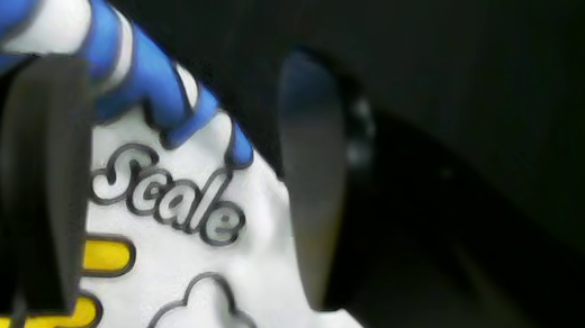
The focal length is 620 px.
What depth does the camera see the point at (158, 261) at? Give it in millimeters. 286
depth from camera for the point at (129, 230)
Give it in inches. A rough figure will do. 11
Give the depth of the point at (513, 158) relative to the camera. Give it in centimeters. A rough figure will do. 48
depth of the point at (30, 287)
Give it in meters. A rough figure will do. 0.09
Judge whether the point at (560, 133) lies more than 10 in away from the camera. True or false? true
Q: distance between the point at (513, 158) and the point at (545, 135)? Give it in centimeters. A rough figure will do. 4
